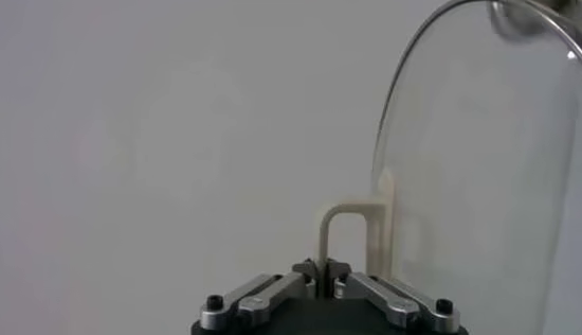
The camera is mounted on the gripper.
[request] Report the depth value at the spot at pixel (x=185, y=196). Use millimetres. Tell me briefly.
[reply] I'd say 567 millimeters.
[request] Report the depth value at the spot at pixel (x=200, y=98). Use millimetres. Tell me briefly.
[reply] I'd say 557 millimeters.
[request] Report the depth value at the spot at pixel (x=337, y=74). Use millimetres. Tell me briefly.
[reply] I'd say 535 millimeters.
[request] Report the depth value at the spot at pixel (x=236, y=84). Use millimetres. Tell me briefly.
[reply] I'd say 552 millimeters.
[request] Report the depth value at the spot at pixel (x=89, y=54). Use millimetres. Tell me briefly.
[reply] I'd say 564 millimeters.
